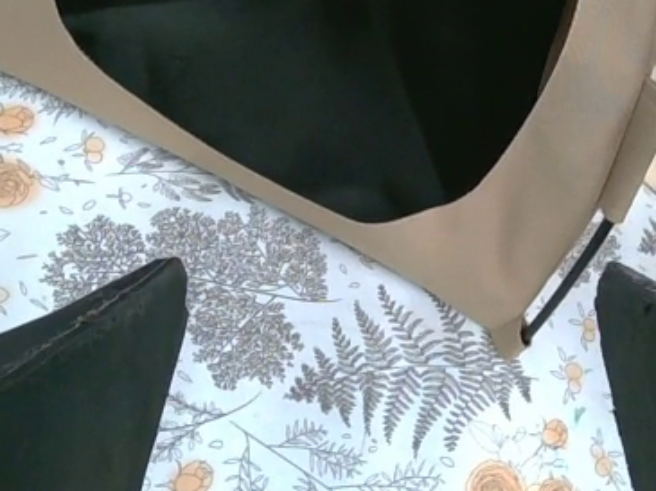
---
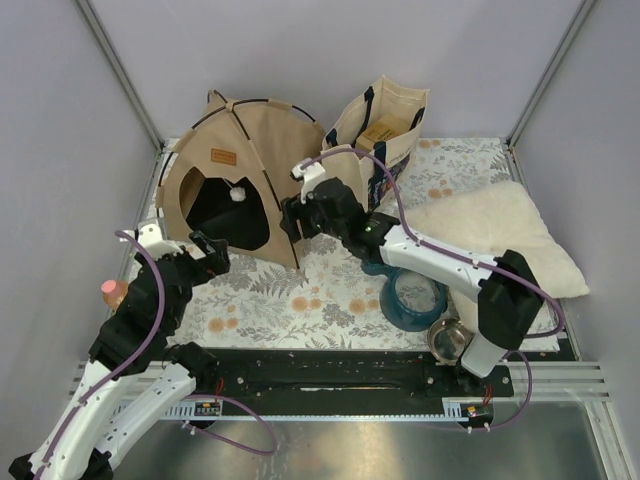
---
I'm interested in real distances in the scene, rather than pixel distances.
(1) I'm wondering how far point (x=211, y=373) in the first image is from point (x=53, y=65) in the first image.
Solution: ~0.184 m
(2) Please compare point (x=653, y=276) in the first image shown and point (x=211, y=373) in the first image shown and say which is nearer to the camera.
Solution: point (x=211, y=373) in the first image shown
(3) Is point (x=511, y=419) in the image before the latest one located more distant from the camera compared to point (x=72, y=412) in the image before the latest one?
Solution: yes
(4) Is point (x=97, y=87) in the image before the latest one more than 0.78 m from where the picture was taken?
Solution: no
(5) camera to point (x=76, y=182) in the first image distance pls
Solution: ~0.404 m
